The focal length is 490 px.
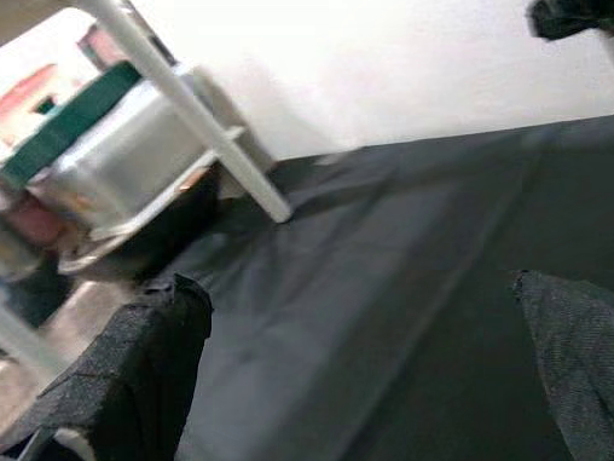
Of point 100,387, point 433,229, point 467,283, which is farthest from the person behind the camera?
point 433,229

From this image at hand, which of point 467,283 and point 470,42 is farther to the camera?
point 470,42

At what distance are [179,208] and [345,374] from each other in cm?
51.6

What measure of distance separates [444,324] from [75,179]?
2.147 feet

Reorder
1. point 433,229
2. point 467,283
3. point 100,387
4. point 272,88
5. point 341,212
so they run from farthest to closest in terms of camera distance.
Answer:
point 272,88, point 341,212, point 433,229, point 467,283, point 100,387

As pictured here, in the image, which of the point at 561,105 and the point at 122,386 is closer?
the point at 122,386

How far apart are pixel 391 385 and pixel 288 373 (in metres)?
0.138

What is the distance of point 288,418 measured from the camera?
450mm

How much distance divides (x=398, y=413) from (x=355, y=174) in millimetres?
513

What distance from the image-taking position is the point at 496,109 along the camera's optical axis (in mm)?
638

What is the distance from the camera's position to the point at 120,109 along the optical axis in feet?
2.685

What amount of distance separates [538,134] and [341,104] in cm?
35.5

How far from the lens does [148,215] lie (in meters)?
0.830

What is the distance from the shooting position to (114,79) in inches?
31.82

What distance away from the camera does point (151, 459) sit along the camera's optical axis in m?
0.074

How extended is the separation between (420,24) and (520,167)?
0.228 m

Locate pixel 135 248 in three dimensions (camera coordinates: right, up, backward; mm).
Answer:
(-292, -31, -858)

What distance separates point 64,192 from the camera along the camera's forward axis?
88.2 centimetres

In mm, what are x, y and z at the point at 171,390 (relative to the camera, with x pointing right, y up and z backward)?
(-22, -26, -81)

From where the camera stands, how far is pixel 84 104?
2.611ft

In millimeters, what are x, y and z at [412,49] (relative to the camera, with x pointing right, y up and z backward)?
(142, 242, -661)

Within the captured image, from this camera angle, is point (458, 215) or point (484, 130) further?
point (484, 130)

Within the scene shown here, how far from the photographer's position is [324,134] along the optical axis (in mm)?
919
